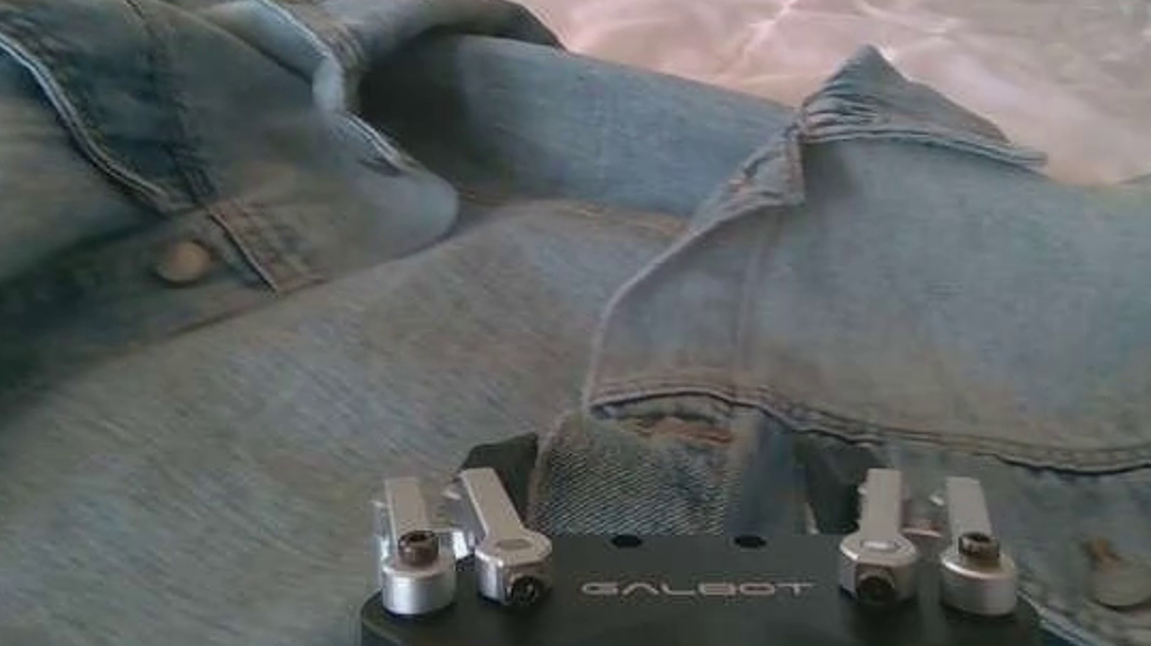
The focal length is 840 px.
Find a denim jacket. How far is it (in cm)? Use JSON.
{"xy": [292, 247], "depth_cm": 29.4}
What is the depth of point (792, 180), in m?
0.277
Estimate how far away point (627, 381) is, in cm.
25.6
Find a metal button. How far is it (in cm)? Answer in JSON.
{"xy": [182, 262], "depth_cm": 27.5}
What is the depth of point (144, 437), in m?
0.204
